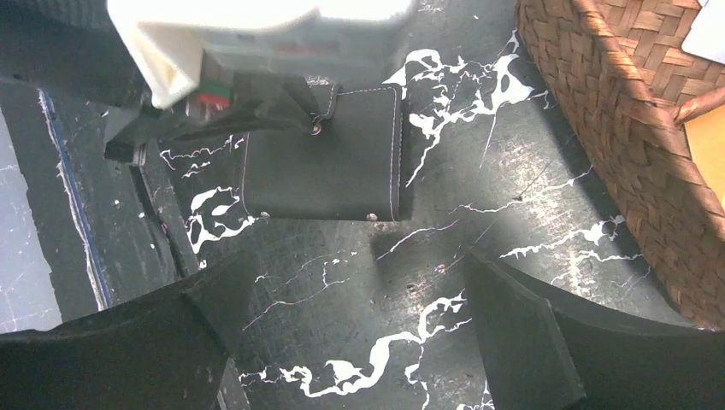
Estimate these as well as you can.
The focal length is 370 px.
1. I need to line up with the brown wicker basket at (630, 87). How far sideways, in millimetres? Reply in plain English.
The left/right displacement of the brown wicker basket at (630, 87) relative to the tool tip is 89 millimetres to the right.
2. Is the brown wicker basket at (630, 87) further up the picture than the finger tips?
Yes.
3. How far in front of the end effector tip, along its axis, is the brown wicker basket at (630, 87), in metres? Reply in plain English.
The approach-axis offset between the TCP and the brown wicker basket at (630, 87) is 0.024 metres.
